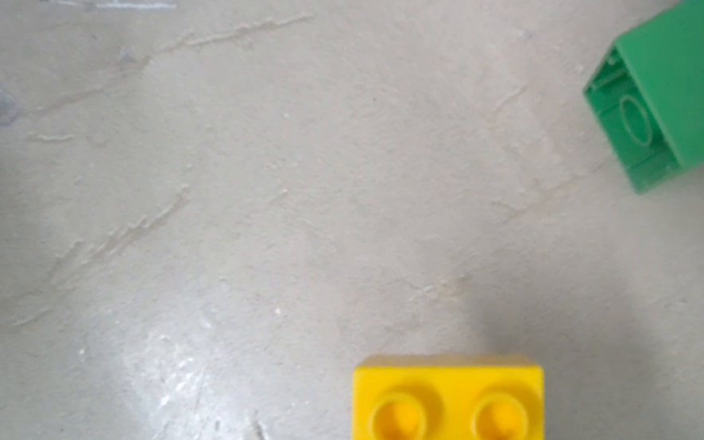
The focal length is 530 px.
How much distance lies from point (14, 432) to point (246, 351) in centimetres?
6.7

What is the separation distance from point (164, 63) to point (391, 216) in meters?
0.078

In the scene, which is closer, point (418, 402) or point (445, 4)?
point (418, 402)

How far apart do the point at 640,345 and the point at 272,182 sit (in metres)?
0.110

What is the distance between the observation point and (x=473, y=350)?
14.2cm

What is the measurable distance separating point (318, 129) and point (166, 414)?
84 millimetres

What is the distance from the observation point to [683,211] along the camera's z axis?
135mm

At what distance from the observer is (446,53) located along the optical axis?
15.3 centimetres

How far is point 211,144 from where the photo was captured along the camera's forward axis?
0.163 meters

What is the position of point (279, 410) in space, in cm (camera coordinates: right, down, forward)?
(-1.9, 4.9, 15.0)

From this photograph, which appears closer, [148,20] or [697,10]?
[697,10]

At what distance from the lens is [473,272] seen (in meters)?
0.144

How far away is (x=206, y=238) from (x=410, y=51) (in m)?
0.076

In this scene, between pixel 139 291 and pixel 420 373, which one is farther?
pixel 139 291

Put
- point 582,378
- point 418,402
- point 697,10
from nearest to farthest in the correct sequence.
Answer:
point 418,402 → point 697,10 → point 582,378

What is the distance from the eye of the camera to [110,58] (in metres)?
0.172

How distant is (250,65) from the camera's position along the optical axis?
164 mm

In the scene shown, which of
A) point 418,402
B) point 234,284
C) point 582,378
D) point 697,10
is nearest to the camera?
point 418,402

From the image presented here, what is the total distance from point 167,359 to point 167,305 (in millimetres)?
14

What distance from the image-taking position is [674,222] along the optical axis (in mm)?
135

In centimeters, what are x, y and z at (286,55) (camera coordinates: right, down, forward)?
(-1.7, -4.3, 16.2)

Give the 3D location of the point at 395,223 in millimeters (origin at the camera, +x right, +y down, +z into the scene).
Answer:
(13, 1, 150)

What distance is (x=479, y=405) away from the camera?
8.1cm
